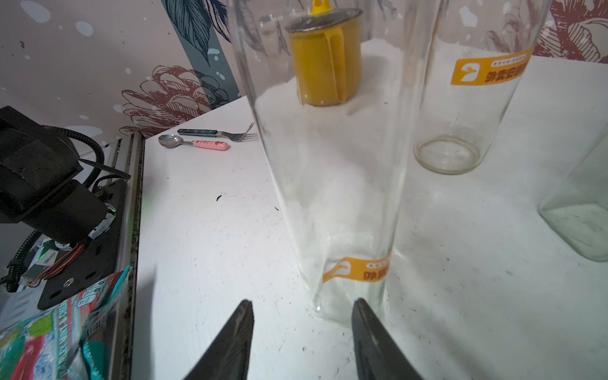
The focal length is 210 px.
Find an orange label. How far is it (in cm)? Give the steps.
Pixel: (476, 72)
Edges: (491, 57), (495, 83)
Size in pixels = sqrt((495 - 491)^2 + (83 - 57)^2) = 26 px
True size ≈ 2.0 cm
Depth = focal length * true size / size in pixels = 210 * 2.0 / 26 = 16.2 cm
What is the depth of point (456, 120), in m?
0.202
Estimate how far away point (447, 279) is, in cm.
17.6
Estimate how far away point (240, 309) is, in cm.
8.5
